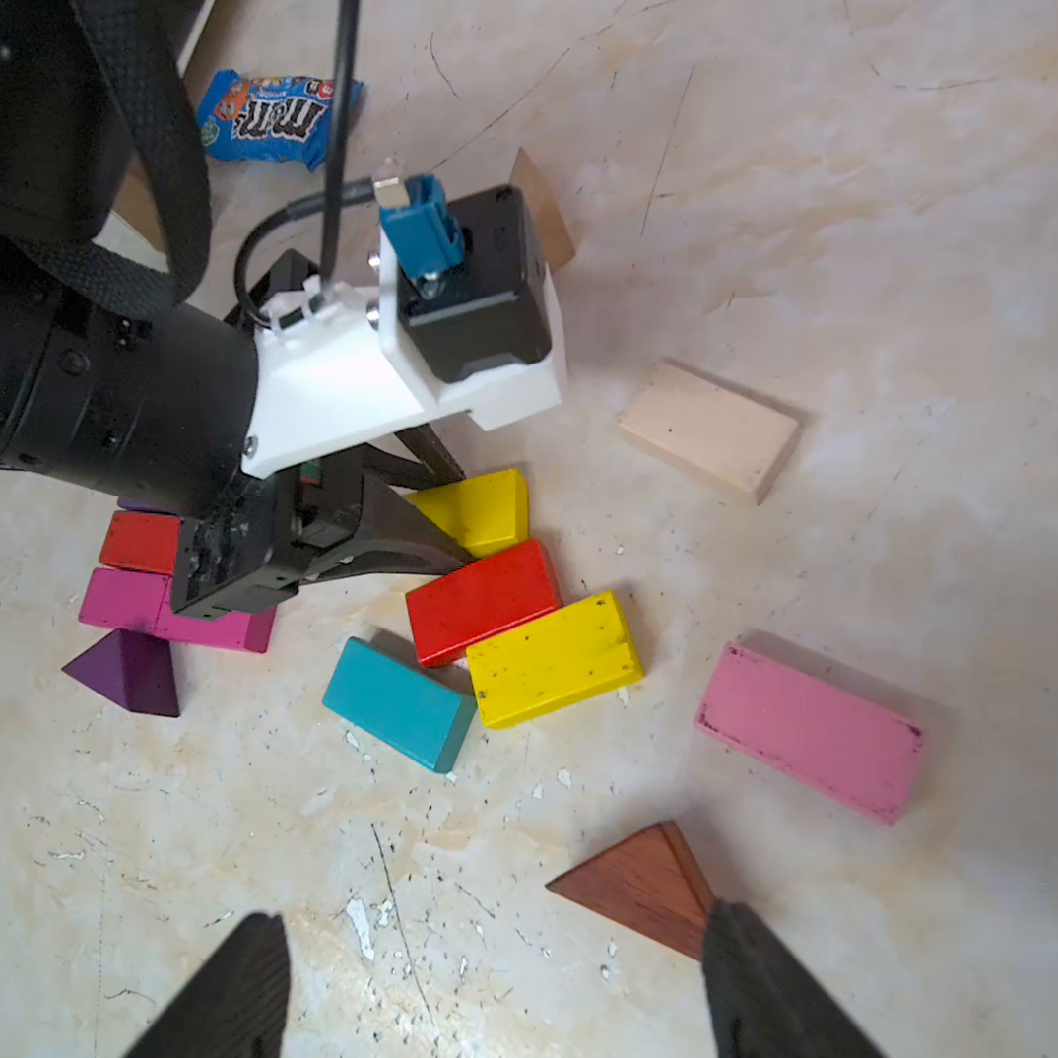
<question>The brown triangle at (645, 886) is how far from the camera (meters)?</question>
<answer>roughly 0.200m</answer>
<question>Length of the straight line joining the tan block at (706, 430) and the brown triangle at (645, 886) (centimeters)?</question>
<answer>roughly 15.1cm</answer>
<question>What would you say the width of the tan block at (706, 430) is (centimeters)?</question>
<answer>roughly 3.6cm</answer>
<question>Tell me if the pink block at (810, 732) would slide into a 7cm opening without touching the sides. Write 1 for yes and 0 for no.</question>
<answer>1</answer>
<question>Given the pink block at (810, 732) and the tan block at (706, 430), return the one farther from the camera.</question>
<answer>the tan block</answer>
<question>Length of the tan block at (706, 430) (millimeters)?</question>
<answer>roughly 62mm</answer>
